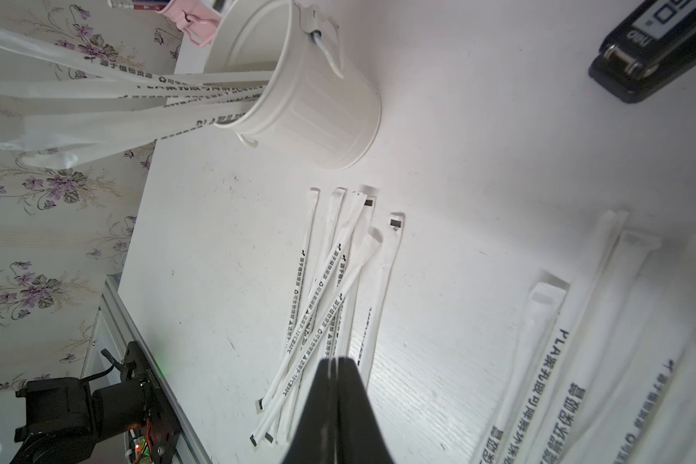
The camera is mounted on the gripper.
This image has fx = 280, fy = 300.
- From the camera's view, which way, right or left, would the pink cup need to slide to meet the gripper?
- Right.
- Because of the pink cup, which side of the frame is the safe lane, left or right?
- Right.
